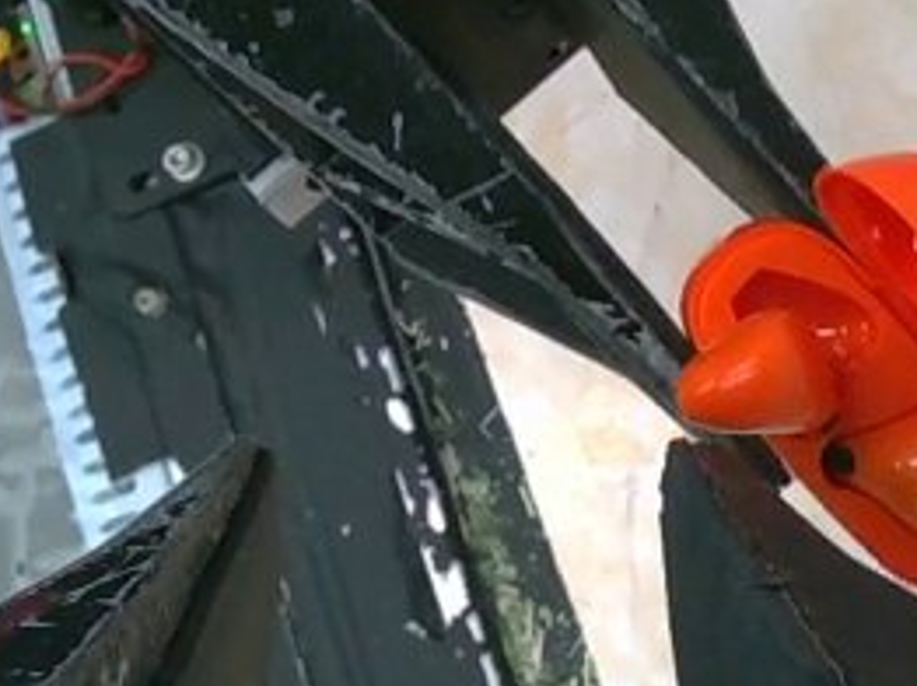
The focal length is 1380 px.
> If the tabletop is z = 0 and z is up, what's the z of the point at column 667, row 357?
Its height is 10.3 inches.
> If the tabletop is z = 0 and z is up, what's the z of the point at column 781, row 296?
It's 10.5 inches up.
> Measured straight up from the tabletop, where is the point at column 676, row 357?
Its height is 10.3 inches.
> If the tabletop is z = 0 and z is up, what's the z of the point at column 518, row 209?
Its height is 10.6 inches.
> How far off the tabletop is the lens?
It's 16.8 inches up.
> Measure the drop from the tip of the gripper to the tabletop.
I'd estimate 11.1 inches.
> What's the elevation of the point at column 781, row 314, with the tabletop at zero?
Its height is 10.6 inches.
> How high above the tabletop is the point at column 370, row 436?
Its height is 0.0 inches.
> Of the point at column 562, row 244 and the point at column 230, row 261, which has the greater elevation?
The point at column 562, row 244 is higher.
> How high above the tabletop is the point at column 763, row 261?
Its height is 10.6 inches.
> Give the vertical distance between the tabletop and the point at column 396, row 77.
Its height is 11.0 inches.
